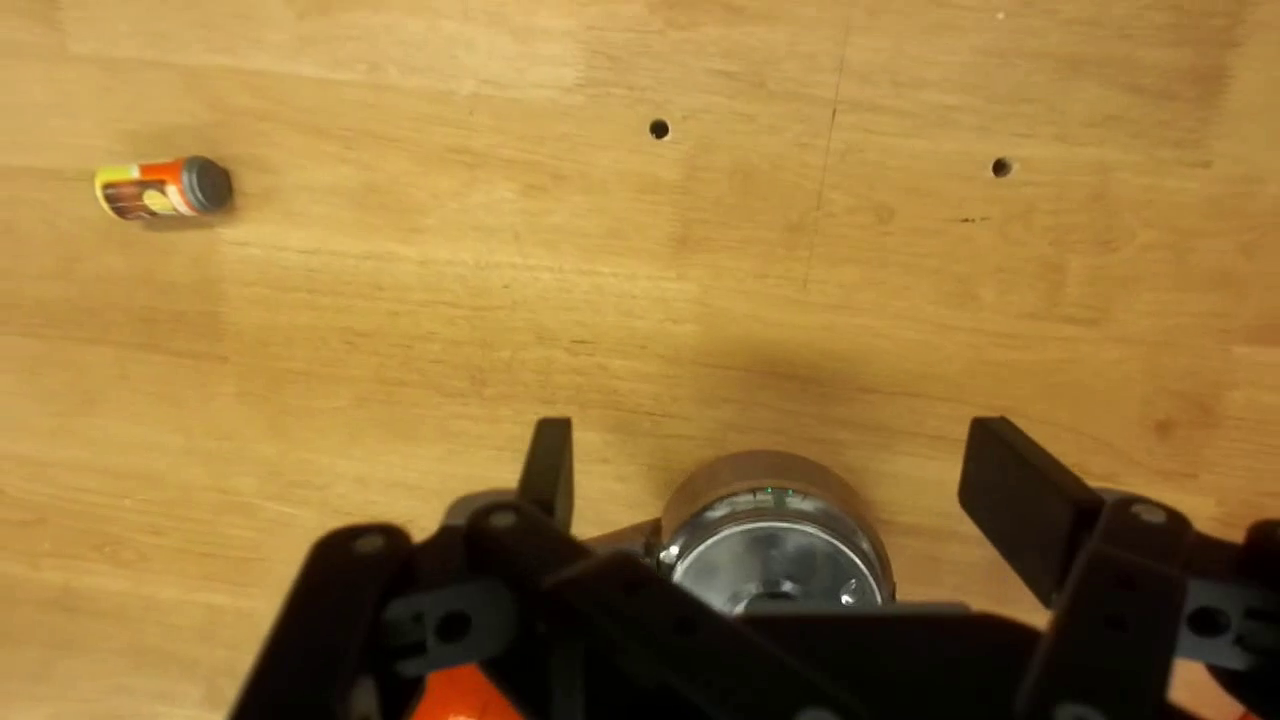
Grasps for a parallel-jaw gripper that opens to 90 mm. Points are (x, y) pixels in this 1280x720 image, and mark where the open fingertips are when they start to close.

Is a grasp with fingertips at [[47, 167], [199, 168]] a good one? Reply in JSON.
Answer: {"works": false, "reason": "finger_hits_object"}

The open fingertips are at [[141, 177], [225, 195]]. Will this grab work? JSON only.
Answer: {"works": false, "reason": "finger_hits_object"}

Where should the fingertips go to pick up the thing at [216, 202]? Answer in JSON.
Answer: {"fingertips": [[165, 143], [187, 236]]}

